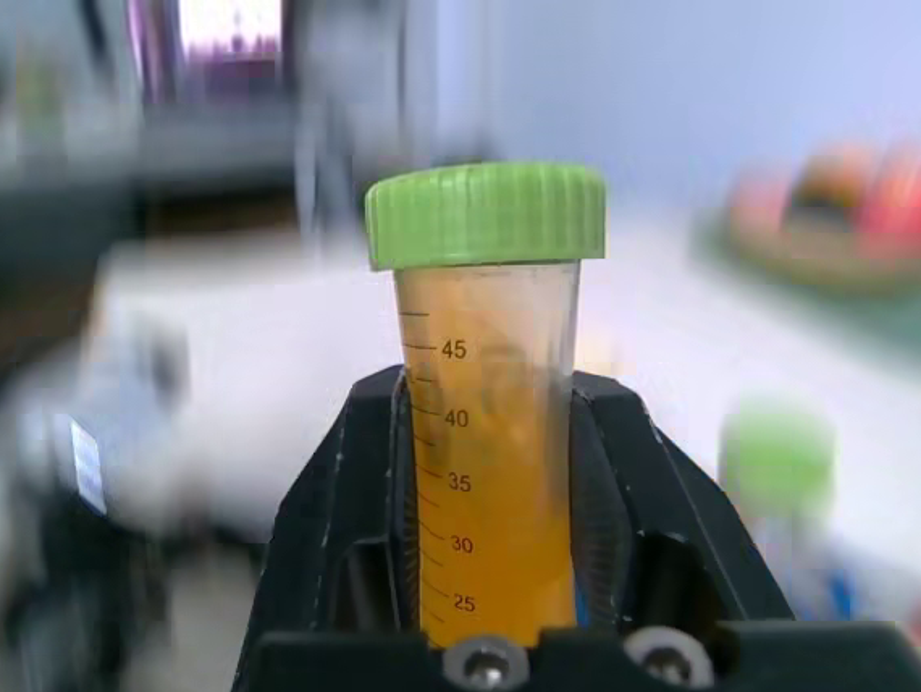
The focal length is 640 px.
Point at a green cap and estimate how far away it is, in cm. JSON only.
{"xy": [471, 214], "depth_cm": 7.5}
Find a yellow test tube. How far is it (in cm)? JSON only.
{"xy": [485, 243], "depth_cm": 7.7}
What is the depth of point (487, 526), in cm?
9.6
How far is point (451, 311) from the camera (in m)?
0.084
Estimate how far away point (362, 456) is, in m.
0.077
